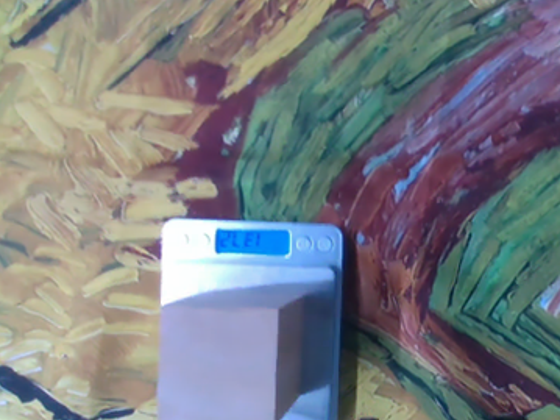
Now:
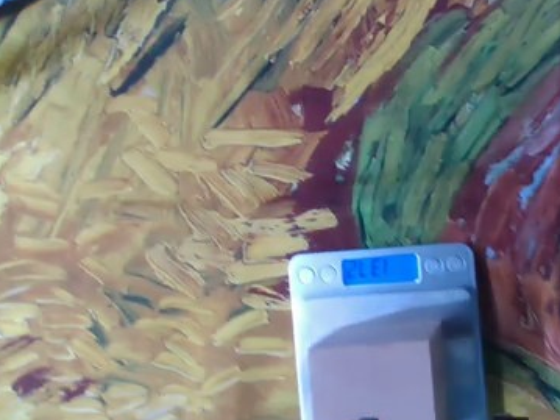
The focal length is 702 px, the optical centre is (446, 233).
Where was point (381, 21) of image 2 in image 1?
[282, 9]
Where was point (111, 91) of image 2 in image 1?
[11, 42]
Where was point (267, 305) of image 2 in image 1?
[139, 264]
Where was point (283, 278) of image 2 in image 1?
[157, 240]
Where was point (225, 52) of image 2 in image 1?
[128, 17]
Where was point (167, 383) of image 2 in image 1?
[33, 328]
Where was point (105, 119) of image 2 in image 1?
[2, 68]
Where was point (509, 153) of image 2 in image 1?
[389, 148]
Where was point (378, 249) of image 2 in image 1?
[254, 222]
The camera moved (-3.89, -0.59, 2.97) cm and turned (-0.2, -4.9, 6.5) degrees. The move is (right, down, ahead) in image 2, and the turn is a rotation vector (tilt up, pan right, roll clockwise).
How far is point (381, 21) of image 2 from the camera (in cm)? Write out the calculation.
In image 1: (282, 9)
Lens distortion: small
Corrected for the turn = (282, 9) rotated by (0.2, 4.9, -6.5) degrees = (320, 27)
Disparity in x = 320 - 381 = -61 px
Pixels from centre = 320 - 446 = -126 px
Depth = (focal length · move right - pixels from centre · move ahead) / disparity = (702 · (-3.89) - (-126) · 2.97) / (-61) = (-2730.78 - (-374.22)) / (-61) = -2356.56 / (-61) = 38.6 cm
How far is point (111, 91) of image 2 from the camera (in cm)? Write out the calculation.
In image 1: (11, 42)
Lens distortion: small
Corrected for the turn = (11, 42) rotated by (0.2, 4.9, -6.5) degrees = (72, 93)
Disparity in x = 72 - 111 = -39 px
Pixels from centre = 72 - 446 = -374 px
Depth = (focal length · move right - pixels from centre · move ahead) / disparity = (702 · (-3.89) - (-374) · 2.97) / (-39) = (-2730.78 - (-1110.78)) / (-39) = -1620 / (-39) = 41.5 cm
